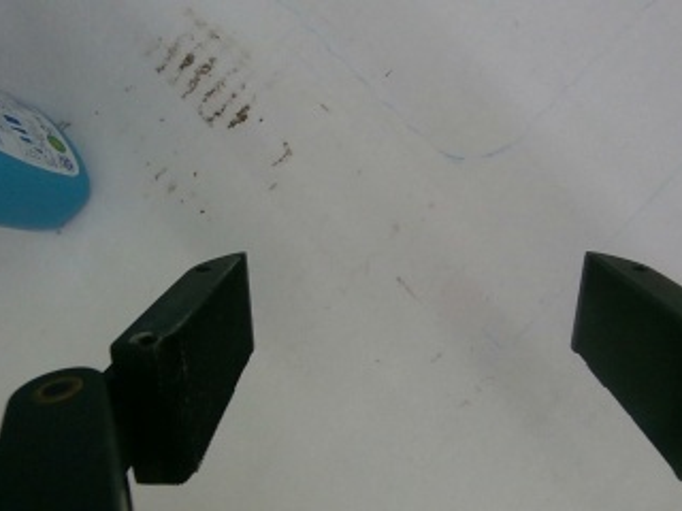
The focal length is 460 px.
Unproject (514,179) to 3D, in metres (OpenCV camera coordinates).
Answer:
(0.092, -0.040, 0.238)

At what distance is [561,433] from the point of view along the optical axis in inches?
8.97

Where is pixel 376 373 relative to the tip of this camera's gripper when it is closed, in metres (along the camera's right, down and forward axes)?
(0.003, 0.055, 0.129)

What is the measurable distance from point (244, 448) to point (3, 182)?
0.168 m

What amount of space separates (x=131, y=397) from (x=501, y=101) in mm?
232

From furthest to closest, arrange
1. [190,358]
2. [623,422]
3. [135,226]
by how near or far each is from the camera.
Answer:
[135,226], [623,422], [190,358]

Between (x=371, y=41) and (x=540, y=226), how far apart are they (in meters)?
0.135

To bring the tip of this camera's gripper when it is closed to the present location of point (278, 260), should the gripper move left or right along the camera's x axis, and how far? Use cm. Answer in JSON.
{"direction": "left", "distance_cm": 4.9}

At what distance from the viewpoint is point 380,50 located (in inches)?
9.90

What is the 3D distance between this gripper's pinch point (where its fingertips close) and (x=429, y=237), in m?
0.135

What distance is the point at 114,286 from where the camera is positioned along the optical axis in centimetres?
26.2

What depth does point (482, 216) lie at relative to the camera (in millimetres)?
239

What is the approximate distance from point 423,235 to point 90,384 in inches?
7.63

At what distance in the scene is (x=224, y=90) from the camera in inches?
10.27

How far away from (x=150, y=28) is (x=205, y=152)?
80 millimetres

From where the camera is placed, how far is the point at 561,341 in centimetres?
23.1

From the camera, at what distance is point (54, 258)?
0.876 feet

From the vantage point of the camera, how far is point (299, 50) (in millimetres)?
257

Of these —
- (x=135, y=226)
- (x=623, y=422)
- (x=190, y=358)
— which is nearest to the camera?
(x=190, y=358)

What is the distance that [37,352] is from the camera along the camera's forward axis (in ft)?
0.868

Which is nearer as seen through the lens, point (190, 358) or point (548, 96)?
point (190, 358)

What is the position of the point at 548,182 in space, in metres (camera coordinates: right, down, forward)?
(0.109, -0.039, 0.236)

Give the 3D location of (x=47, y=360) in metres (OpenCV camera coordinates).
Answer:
(-0.160, 0.058, 0.264)

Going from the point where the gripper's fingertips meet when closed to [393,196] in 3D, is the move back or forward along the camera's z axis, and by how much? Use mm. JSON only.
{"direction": "forward", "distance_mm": 134}

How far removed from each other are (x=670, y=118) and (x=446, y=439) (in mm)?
205

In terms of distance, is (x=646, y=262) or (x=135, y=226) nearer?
(x=646, y=262)

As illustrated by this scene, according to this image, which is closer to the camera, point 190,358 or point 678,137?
point 190,358
